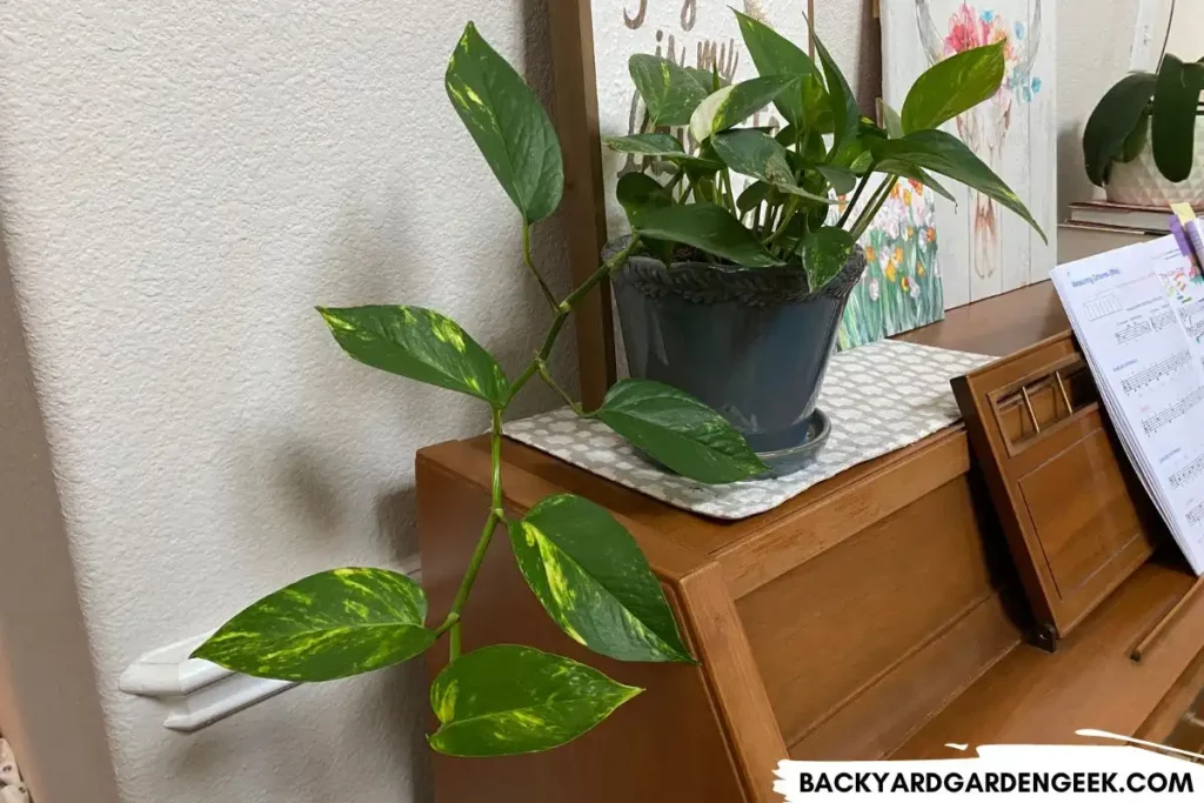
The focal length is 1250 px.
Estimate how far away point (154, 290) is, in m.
0.850
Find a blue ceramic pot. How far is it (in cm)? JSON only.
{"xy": [737, 342], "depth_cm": 85.2}
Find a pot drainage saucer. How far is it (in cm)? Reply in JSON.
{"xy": [802, 450], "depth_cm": 89.6}
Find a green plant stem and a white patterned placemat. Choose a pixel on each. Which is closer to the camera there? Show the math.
Green plant stem: pixel (496, 440), depth ≈ 82.7 cm
White patterned placemat: pixel (848, 395), depth ≈ 105.3 cm
Depths: 82.7 < 105.3
Closer to the camera: green plant stem
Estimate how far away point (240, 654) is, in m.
0.695
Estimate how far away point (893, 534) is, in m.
0.937
